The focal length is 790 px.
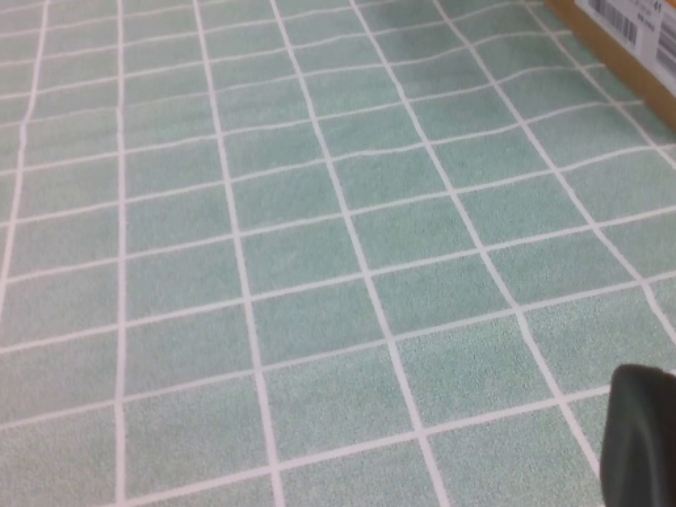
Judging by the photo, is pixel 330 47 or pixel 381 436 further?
pixel 330 47

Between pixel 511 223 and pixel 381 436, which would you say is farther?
pixel 511 223

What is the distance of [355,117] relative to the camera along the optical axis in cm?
38.6

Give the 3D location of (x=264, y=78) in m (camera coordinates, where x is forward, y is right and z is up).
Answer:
(0.422, -0.039, 0.093)

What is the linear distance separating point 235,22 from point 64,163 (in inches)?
5.87

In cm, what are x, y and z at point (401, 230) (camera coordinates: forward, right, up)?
(31.9, 2.5, 0.9)

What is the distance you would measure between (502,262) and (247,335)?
9.9 cm

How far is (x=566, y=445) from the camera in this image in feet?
0.777

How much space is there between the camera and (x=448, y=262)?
0.992ft

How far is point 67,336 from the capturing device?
0.969ft

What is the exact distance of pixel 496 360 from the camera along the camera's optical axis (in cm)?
26.4

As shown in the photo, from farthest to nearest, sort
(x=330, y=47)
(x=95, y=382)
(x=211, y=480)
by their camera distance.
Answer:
(x=330, y=47), (x=95, y=382), (x=211, y=480)

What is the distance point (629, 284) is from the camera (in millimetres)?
283

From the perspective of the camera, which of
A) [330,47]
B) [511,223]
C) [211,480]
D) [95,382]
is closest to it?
[211,480]

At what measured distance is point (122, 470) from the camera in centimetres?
24.9

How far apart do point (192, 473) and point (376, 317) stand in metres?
0.083

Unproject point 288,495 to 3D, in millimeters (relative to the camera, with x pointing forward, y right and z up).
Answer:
(236, -15, -72)

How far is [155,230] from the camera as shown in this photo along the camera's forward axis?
1.104ft

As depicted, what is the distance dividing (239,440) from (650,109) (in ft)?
0.793

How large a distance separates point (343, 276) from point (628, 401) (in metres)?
0.202

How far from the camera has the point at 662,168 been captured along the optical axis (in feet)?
1.079

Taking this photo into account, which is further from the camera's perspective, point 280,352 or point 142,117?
point 142,117

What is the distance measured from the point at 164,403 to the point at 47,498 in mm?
44
